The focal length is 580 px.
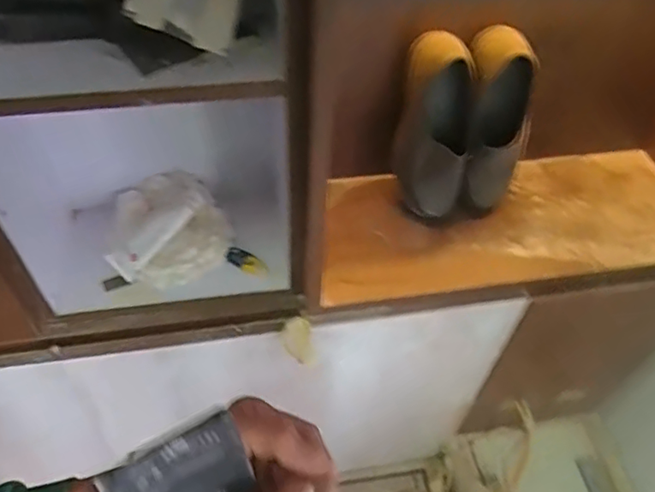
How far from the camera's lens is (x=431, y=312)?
0.880 m

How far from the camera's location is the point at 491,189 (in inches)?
35.63

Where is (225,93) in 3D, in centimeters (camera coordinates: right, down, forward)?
(-10.2, -15.3, 57.8)

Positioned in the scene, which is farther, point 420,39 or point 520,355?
point 520,355

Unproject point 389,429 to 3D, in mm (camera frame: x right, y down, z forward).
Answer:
(128, 380, 1198)

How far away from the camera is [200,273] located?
2.779 feet

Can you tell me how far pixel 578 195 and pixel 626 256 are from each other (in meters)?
0.139

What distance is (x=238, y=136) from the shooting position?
875mm

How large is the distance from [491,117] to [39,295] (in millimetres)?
658

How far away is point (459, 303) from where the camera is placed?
34.62 inches

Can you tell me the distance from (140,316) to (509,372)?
664 millimetres

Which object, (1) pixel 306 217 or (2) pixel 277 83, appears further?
(1) pixel 306 217

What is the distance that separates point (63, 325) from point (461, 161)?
2.005 ft

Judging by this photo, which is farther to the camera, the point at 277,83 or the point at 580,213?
the point at 580,213

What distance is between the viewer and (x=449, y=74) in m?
0.752

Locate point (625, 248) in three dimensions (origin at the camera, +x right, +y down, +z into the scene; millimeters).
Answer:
(477, 3, 922)

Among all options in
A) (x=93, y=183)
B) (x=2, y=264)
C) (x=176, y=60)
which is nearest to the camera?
(x=176, y=60)

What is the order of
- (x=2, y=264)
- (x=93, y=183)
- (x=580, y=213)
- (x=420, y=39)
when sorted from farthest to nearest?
(x=580, y=213) → (x=93, y=183) → (x=420, y=39) → (x=2, y=264)

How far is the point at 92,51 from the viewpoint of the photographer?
0.594 m

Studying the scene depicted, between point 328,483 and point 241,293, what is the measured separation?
20.61 inches

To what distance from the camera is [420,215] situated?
3.008ft

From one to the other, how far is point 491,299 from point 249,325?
0.369 meters

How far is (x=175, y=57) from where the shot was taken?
1.881 ft
